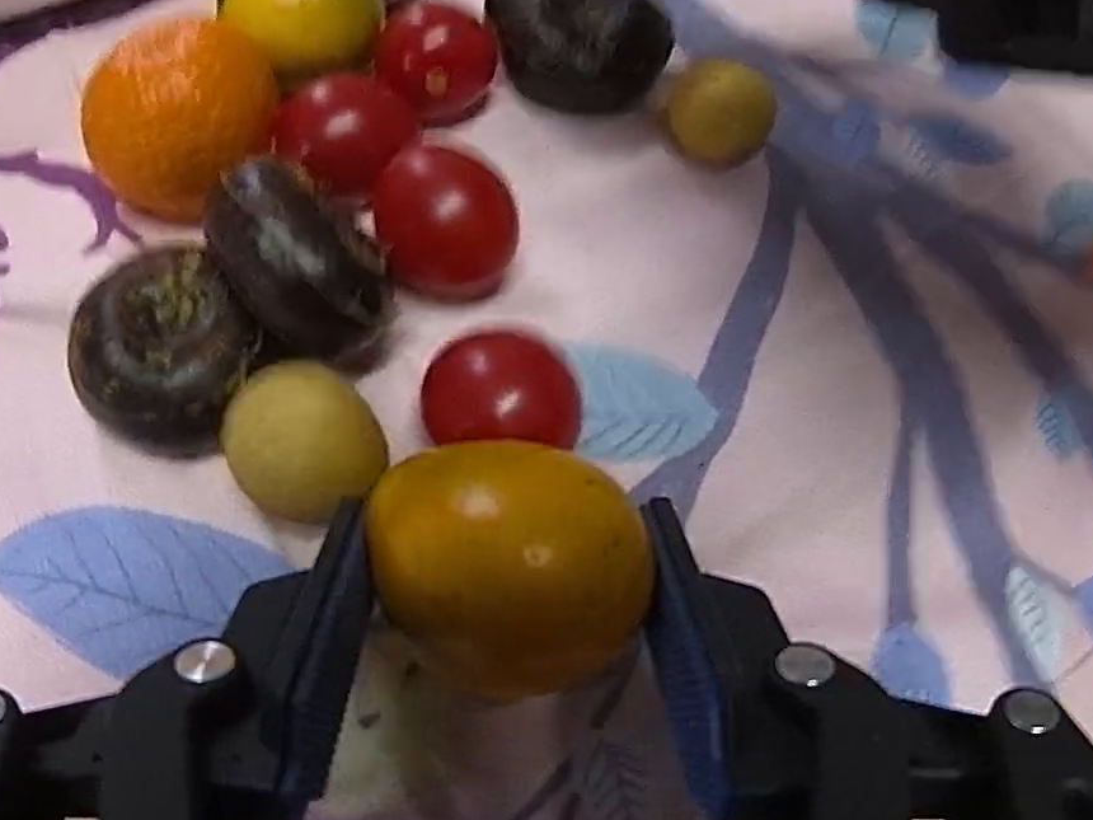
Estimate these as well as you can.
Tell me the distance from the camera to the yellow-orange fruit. ~0.092 metres.
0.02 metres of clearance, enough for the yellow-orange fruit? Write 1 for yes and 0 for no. 0
